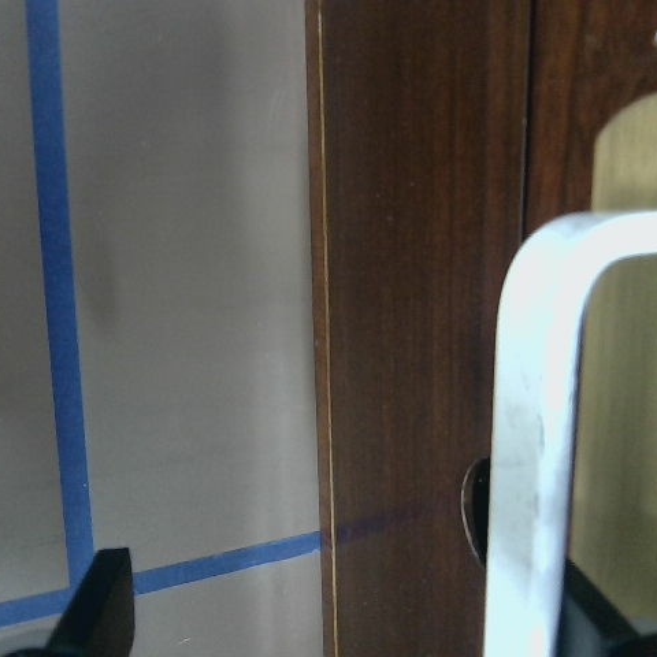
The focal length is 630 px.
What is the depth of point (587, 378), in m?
0.126
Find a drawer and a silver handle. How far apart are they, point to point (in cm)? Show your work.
Drawer: pixel (571, 55), depth ≈ 14.5 cm
Silver handle: pixel (537, 411), depth ≈ 10.6 cm
Offset across the image ≈ 8.1 cm
Depth offset = 14.5 − 10.6 = 3.9 cm
Straight-line distance = √(offset across the image² + depth offset²) = √(8.1² + 3.9²) = 9.0 cm
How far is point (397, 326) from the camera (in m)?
0.214
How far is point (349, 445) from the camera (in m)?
0.251
